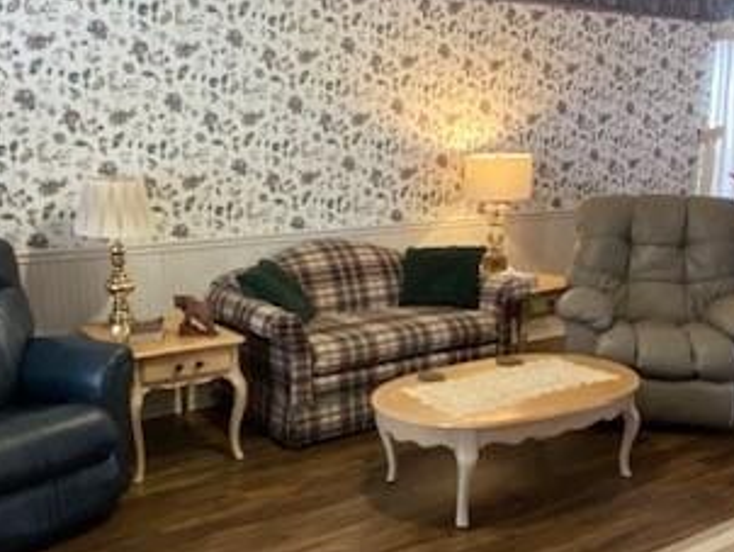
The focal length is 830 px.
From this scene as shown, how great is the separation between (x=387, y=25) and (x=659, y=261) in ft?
6.59

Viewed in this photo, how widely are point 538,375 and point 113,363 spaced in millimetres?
1737

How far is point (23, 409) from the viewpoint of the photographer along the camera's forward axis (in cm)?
317

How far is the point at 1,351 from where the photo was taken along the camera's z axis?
10.7ft

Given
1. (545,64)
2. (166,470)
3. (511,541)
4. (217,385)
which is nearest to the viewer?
(511,541)

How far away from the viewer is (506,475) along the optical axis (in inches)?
141

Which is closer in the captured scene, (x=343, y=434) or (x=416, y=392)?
(x=416, y=392)

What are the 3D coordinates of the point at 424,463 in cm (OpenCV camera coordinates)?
(25, 84, 371)

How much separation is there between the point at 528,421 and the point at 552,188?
3.10m

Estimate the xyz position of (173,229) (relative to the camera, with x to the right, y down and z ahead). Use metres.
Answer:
(-0.99, -0.23, 4.25)

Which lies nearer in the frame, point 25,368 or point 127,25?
point 25,368

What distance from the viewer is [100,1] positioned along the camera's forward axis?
390 centimetres

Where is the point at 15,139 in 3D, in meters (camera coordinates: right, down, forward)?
(-1.60, -0.62, 3.76)

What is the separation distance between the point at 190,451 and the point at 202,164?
1.46 metres

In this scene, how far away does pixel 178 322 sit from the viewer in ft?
12.7

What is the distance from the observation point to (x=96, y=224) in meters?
3.50

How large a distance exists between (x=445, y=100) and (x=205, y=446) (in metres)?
2.58

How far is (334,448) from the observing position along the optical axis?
12.8 feet

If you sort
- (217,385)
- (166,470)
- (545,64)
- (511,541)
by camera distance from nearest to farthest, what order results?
(511,541) → (166,470) → (217,385) → (545,64)

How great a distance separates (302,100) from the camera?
4.58 meters

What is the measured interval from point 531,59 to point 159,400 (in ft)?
10.5

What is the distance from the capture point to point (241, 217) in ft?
14.7
